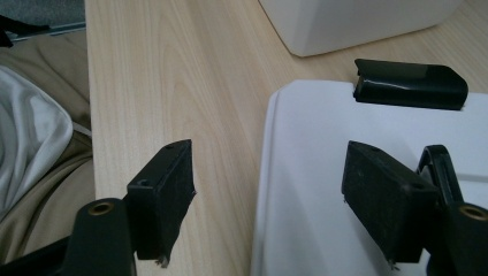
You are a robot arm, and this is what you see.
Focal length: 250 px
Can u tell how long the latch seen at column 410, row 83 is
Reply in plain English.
close to 0.067 m
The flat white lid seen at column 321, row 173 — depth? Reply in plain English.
About 0.145 m from the camera.
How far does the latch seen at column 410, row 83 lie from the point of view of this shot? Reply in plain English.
Maybe 0.160 m.
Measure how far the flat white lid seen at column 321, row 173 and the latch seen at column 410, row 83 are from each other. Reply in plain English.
~0.085 m
